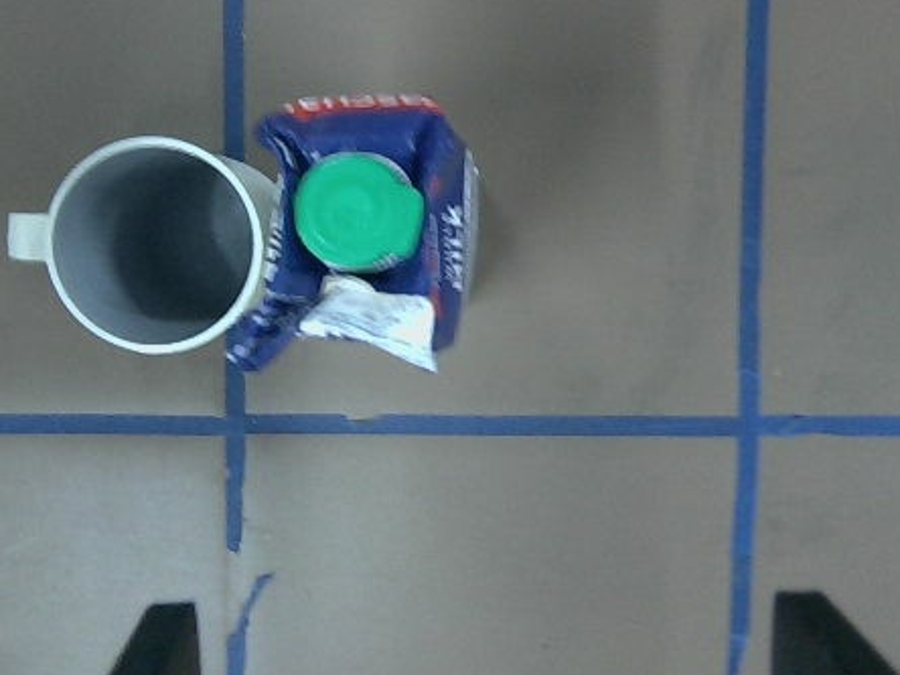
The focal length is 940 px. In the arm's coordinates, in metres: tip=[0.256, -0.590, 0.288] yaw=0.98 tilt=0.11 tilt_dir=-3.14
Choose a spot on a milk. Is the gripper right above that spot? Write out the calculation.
Milk: at (359, 230)
Spot straight below the gripper: (474, 396)
Error right in the picture ≈ -0.030 m
Error up in the picture ≈ 0.071 m
Picture right, in the arm's axes = (cos(yaw), sin(yaw)) = (cos(0.98), sin(0.98)) = (0.557, 0.830)
Picture up, in the arm's axes = (-sin(yaw), cos(yaw)) = (-0.830, 0.557)
Move = error right × picture right + error up × picture up = -0.030 × (0.557, 0.830) + 0.071 × (-0.830, 0.557) = (-0.076, 0.015) m
Goal = tip + move = (0.256, -0.590) + (-0.076, 0.015) = (0.180, -0.575) m
Length of the move = √((-0.076)² + 0.015²) = 0.077 m
Lined up (within 0.02 m)? 0.077 ≥ 0.02, so no
